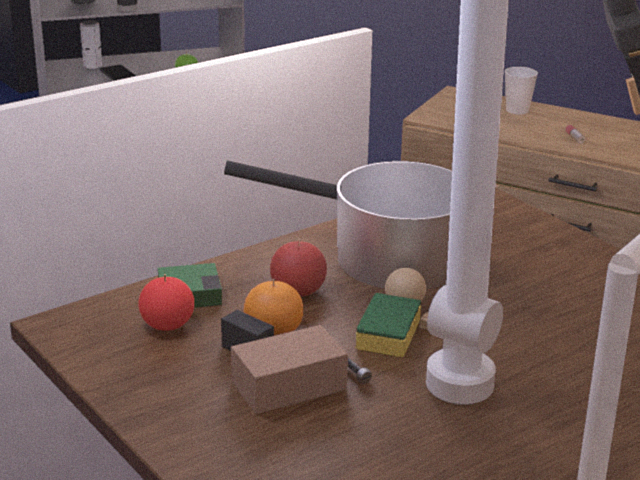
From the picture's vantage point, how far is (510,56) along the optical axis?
16.397 feet

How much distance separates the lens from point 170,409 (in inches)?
55.69

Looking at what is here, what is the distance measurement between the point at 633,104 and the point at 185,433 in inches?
32.74

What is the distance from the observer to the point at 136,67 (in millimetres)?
3452

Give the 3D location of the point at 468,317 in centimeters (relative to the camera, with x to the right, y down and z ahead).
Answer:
(17.5, 9.1, 138.5)

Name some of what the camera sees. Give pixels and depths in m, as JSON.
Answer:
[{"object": "sponge", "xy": [388, 325], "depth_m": 1.531}, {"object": "bolt", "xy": [360, 372], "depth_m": 1.461}]

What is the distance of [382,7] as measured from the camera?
5625mm

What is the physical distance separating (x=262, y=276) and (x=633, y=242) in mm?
715

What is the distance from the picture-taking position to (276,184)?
5.633 feet

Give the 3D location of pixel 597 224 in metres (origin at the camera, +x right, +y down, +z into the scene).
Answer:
(0.650, -0.036, 2.752)

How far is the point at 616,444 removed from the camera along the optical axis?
1366 millimetres

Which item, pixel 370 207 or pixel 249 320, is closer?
pixel 249 320

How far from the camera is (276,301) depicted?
1519 mm

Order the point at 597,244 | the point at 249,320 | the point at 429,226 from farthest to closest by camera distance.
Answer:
the point at 597,244 > the point at 429,226 > the point at 249,320

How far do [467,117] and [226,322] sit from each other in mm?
442

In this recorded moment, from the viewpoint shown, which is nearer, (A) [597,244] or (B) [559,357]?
(B) [559,357]

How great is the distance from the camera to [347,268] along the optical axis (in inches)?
67.59

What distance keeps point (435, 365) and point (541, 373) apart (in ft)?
0.49
